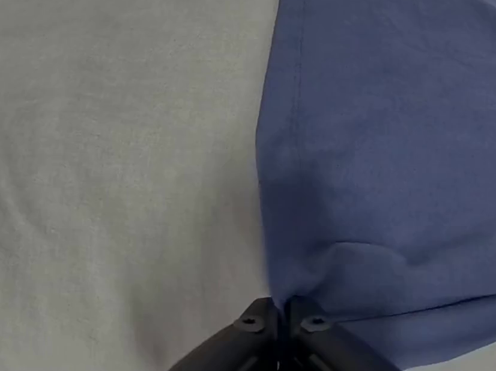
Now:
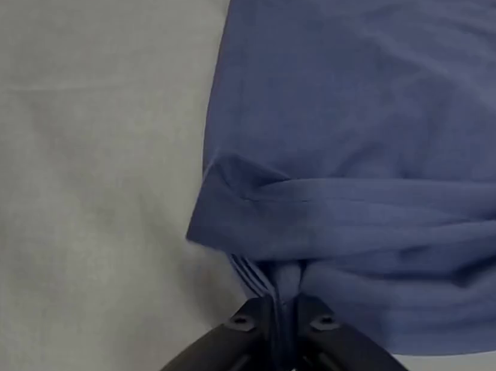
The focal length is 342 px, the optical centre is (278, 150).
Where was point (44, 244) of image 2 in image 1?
[153, 30]
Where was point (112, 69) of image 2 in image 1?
out of view
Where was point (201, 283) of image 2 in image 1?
[273, 47]
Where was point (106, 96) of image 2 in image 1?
out of view
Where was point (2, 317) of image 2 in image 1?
[107, 70]
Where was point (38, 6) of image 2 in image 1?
out of view
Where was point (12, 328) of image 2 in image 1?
[115, 75]
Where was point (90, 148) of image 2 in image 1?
out of view
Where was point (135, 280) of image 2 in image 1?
[225, 44]
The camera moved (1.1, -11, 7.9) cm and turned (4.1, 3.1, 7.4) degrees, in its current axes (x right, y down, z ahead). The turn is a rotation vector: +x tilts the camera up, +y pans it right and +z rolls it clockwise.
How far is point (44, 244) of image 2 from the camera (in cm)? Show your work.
In image 1: (153, 30)
Lens distortion: too large to triangulate
Depth by eye ≈ 15.2 cm
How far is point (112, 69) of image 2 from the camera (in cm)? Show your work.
In image 1: out of view, so can't triangulate
Depth by eye ≈ 24.1 cm
